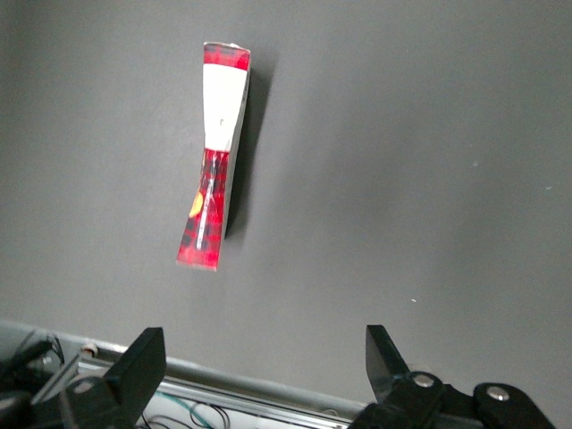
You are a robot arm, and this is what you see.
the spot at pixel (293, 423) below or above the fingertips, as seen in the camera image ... below
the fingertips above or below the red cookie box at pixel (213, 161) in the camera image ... below
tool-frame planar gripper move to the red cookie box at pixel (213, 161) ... 5.8 cm to the left / 7.8 cm up
